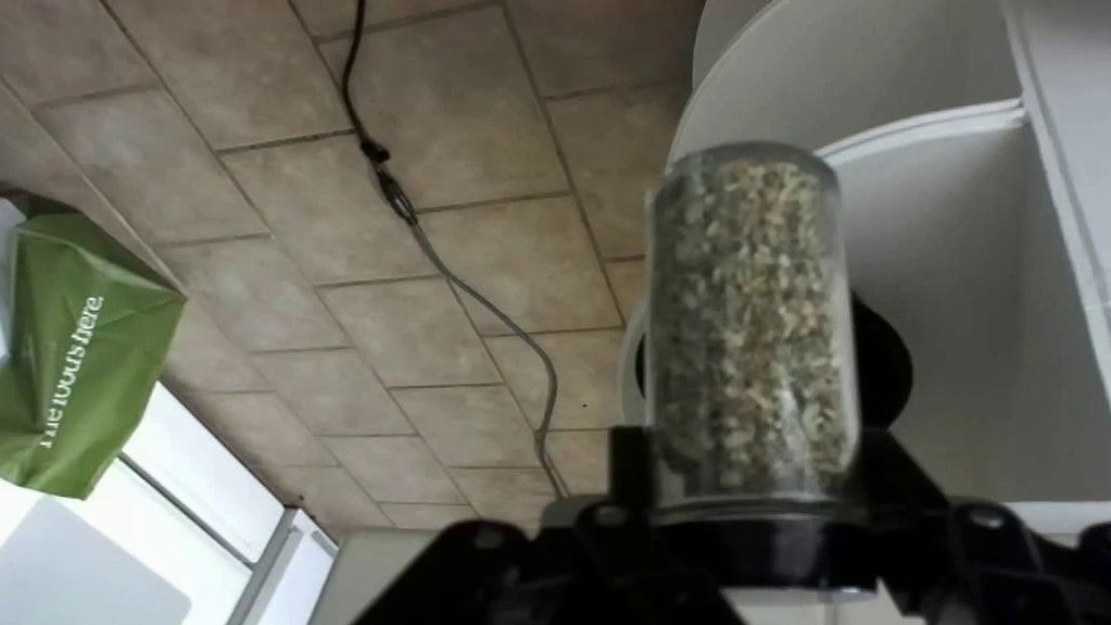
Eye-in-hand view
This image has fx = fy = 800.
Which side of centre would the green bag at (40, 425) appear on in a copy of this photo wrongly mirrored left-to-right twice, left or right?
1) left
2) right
1)
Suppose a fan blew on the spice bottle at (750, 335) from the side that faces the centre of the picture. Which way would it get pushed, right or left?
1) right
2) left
1)
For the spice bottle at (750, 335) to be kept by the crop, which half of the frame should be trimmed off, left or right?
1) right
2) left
2)
